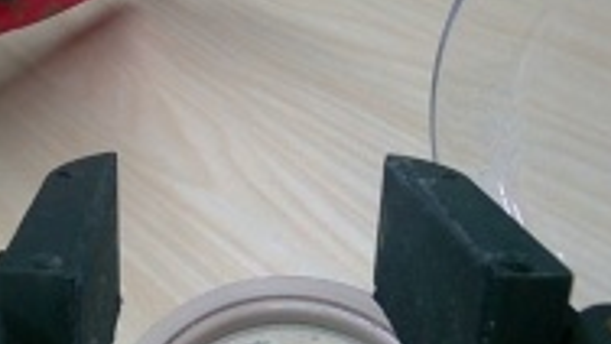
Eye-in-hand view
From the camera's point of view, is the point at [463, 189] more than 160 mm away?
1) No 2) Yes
1)
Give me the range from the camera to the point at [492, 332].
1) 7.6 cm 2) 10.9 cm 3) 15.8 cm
1)
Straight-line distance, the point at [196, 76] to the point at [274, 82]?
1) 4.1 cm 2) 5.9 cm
1)
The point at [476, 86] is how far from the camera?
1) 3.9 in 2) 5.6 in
2)
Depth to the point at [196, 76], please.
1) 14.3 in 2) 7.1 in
1)
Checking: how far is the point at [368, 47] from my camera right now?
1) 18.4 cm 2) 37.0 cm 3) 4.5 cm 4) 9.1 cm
2)
